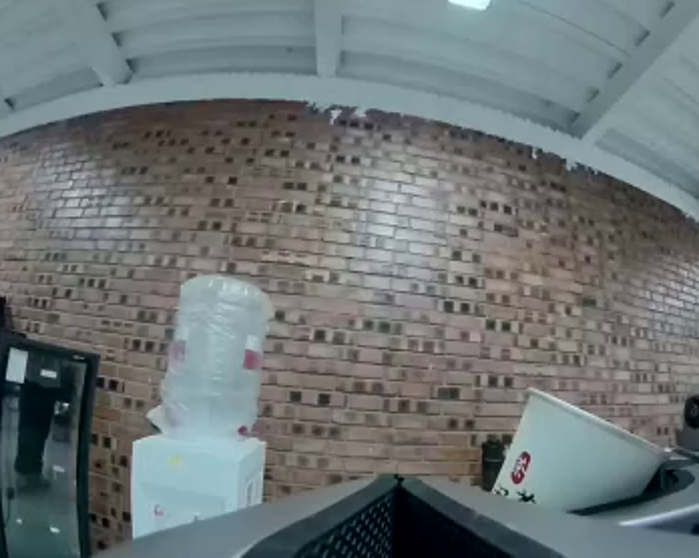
(1) If you stretched a string from the point at [306, 141] straight to the point at [593, 143], how long would it be?
Solution: 5.9 ft
(2) Looking at this photo, is the point at [219, 191] farther from the camera than the point at [434, 324]? Return a boolean.
Solution: True
(3) Is distance camera to the point at [328, 79] smaller than 2 ft? Return a boolean.
Solution: False
(4) how far away is the point at [464, 292] from the camera in this shot
Solution: 3.9 ft
(5) I'm trying to figure out if the point at [430, 370] or the point at [306, 141] is closer to the camera. Which?
Solution: The point at [430, 370]
(6) How far away from the viewer does the point at [593, 143] sit?
Solution: 5.2 ft
(7) In the actual world, the point at [464, 292] is how far from the point at [328, 79]?
Solution: 4.6 ft
